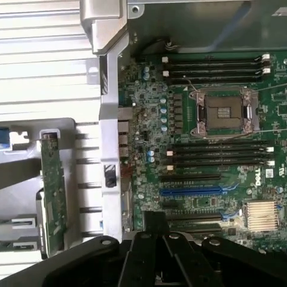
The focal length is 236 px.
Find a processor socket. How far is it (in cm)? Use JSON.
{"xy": [223, 110], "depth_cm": 35.4}
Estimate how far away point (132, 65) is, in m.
0.356
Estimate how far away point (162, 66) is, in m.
0.351
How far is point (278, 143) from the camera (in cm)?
35.5
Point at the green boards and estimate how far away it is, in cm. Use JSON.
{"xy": [54, 191], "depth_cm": 32.2}
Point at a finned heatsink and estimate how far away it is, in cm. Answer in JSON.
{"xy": [261, 215], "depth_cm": 35.3}
